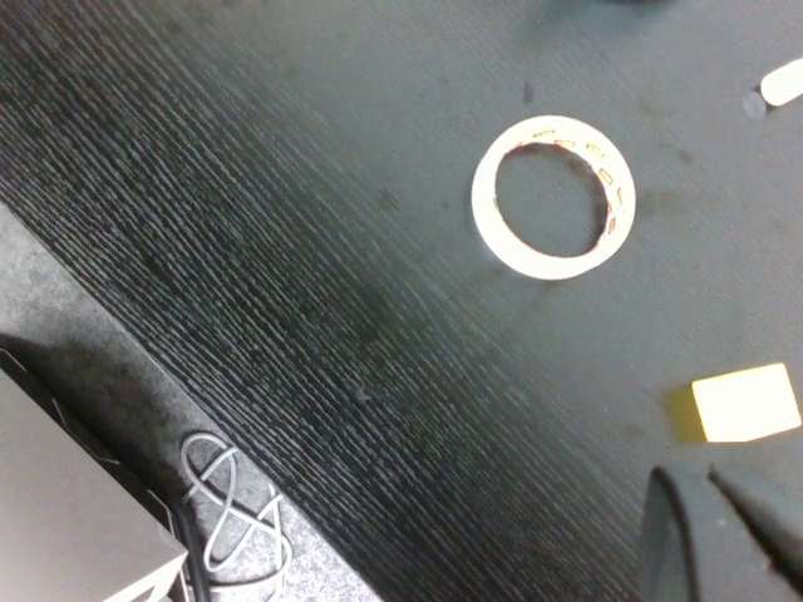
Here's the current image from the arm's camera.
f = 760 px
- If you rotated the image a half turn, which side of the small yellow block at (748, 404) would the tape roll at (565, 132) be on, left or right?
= right
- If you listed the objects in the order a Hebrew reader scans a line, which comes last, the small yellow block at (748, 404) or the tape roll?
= the tape roll
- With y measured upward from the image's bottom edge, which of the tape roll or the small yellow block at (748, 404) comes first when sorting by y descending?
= the tape roll
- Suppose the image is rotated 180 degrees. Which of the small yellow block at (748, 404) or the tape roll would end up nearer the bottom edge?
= the tape roll
